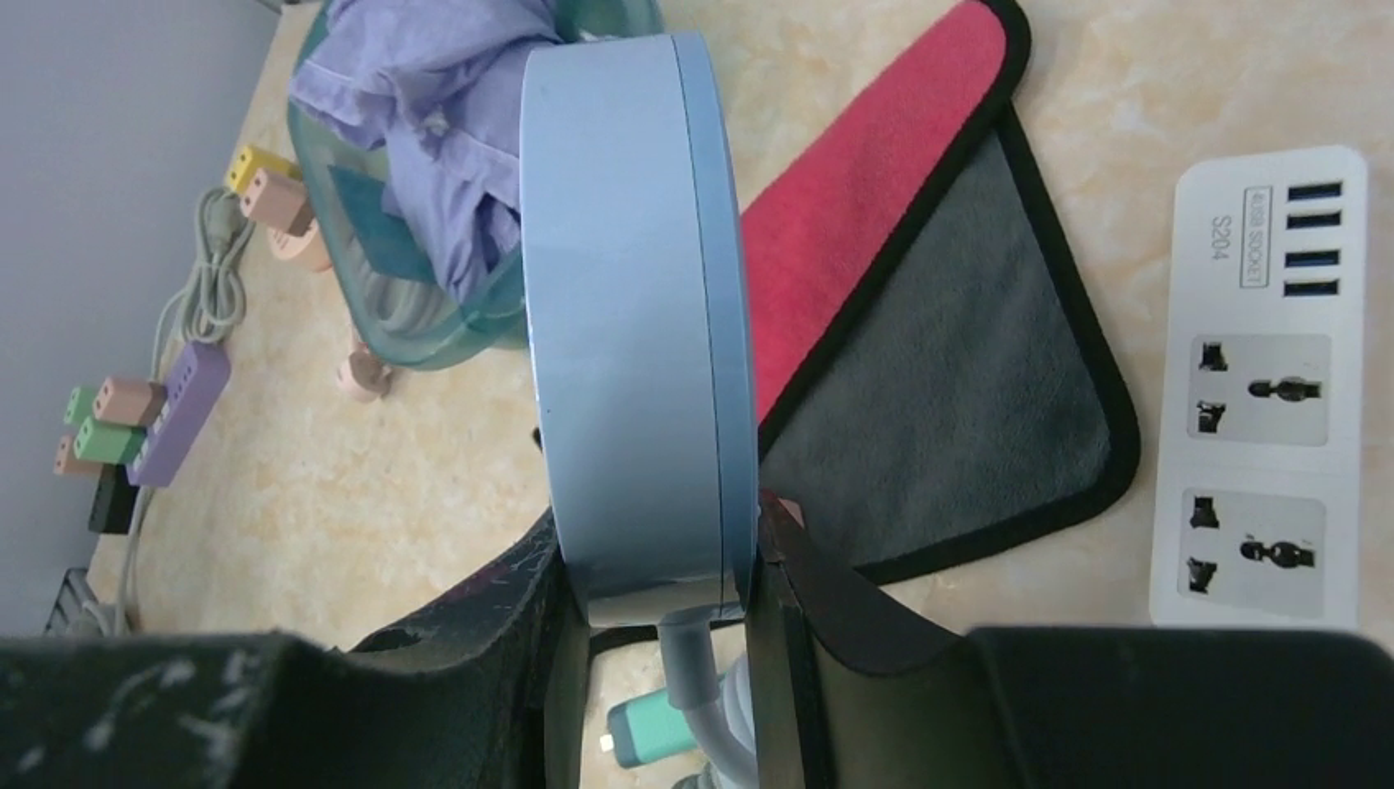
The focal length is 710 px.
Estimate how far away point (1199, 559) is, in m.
0.218
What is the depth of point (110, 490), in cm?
73.4
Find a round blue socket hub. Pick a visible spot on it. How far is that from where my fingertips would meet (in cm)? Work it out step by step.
Where the fingertips would meet: at (678, 498), depth ≈ 14.9 cm
Round blue socket hub: at (632, 217), depth ≈ 9.9 cm
Ahead = object depth − fingertip depth = 9.9 − 14.9 = -5.0 cm
Right of the fingertips ≈ -0.5 cm
Down from the fingertips ≈ -4.6 cm
Distance = √(ahead² + right² + down²) = √((-5.0)² + (-0.5)² + (-4.6)²) = 6.8 cm
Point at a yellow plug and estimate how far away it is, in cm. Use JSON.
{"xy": [253, 156], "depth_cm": 59.2}
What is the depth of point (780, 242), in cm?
34.2
